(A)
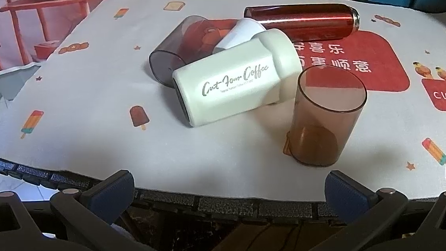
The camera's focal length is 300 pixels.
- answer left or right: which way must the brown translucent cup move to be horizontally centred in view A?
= left
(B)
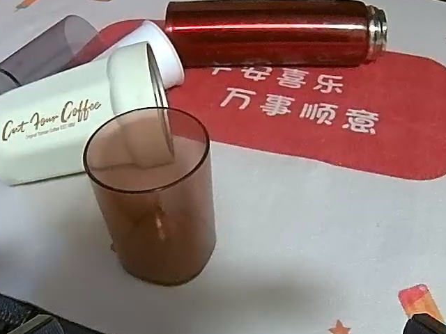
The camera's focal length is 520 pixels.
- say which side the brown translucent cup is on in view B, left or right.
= left
